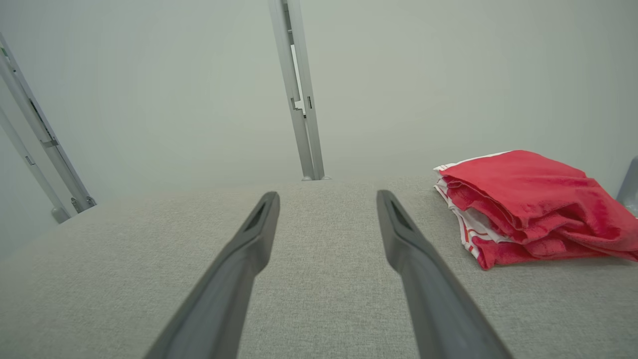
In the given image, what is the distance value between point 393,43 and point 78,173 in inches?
52.29

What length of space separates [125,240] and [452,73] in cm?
80.6

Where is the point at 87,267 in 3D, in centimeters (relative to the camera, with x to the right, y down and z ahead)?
(-34.1, 13.1, 34.9)

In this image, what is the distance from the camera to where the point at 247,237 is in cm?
8.5

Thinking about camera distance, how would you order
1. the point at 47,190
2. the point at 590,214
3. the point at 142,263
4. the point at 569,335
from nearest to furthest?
the point at 569,335 → the point at 590,214 → the point at 142,263 → the point at 47,190

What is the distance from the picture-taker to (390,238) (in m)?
0.088

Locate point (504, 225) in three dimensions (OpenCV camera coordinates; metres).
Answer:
(0.186, 0.047, 0.242)

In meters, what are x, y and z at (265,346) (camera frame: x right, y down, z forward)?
(-0.047, 0.149, 0.216)

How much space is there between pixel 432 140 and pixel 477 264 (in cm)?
53.7

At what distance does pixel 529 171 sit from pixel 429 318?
32.9 centimetres

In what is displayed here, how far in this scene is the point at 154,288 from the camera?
0.292 meters

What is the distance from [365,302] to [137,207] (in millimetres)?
520

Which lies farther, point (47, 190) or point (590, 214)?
point (47, 190)

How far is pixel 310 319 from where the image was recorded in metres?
0.230

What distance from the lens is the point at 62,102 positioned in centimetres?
87.6

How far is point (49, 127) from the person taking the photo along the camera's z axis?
3.072 ft

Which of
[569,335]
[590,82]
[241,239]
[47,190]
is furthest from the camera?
[47,190]

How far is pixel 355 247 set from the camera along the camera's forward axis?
0.303 metres

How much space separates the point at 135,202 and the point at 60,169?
2.653 feet

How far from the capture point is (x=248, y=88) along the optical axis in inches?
29.60

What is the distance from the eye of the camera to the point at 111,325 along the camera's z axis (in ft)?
0.840

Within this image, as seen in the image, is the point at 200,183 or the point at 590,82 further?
the point at 200,183

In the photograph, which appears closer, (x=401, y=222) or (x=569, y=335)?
(x=401, y=222)
